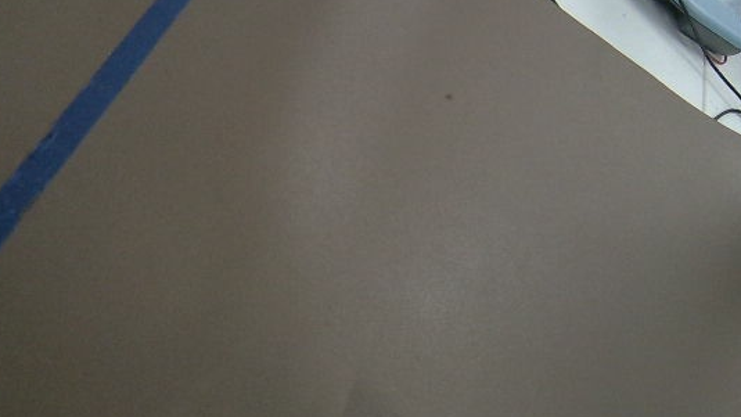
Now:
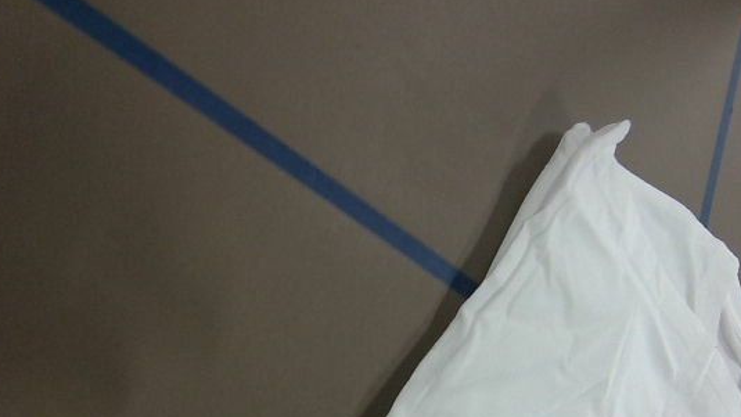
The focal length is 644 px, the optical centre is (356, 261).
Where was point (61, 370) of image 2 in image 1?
out of view
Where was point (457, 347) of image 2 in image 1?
out of view
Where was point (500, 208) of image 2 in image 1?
out of view
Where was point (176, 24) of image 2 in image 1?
out of view
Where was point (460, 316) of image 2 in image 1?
out of view
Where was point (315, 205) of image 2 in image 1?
out of view
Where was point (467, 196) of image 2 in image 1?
out of view
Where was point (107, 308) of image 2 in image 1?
out of view
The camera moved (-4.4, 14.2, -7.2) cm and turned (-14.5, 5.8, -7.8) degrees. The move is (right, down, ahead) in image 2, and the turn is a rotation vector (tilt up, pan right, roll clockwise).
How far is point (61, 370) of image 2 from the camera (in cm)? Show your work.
Same point in image 1: out of view, so can't triangulate
Estimated depth ≈ 19.8 cm
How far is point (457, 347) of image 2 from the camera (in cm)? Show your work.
Same point in image 1: out of view, so can't triangulate
Estimated depth ≈ 28.4 cm
